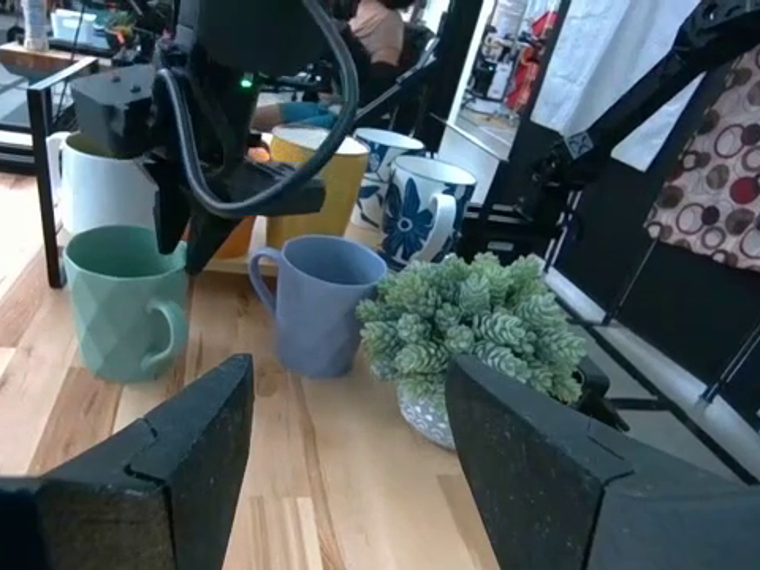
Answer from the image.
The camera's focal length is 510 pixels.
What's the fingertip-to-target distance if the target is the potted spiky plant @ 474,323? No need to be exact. 10 in.
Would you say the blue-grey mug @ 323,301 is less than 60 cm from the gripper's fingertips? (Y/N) Y.
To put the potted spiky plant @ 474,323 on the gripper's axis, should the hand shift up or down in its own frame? Down.
